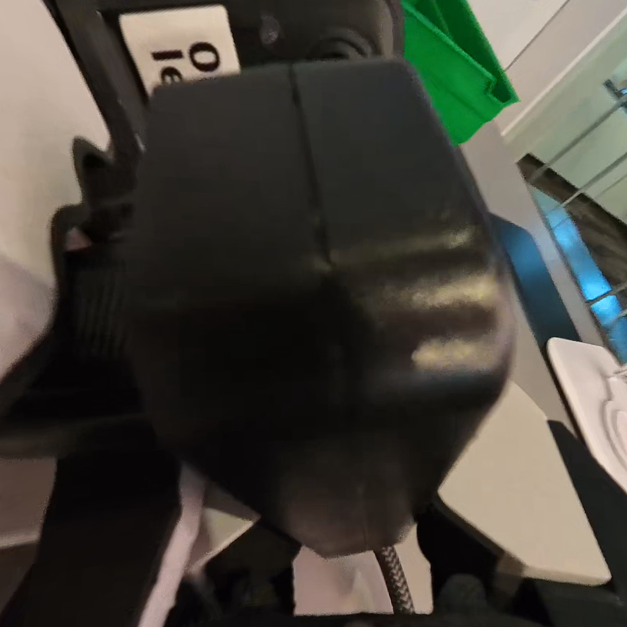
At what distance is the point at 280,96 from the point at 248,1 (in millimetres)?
100

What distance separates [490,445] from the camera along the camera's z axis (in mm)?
79

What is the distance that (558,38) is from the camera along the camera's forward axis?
9.087 ft

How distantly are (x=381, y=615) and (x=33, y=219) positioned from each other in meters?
0.061

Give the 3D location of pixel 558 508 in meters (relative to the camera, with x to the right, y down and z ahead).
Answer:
(0.043, 0.035, 0.063)

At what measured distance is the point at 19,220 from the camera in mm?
45

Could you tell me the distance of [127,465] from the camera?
77 mm

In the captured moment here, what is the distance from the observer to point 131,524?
0.229 feet

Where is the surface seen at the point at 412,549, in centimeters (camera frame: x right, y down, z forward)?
(5.0, 11.8, 18.5)

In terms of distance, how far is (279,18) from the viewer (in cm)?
12.7

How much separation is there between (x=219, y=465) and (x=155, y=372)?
13mm

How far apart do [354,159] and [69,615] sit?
2.78 inches

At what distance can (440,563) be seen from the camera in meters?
0.068

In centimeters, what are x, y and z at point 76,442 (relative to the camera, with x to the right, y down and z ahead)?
(-3.1, 1.8, 5.8)

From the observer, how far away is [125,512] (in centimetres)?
7.2

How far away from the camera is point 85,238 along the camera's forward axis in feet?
0.284
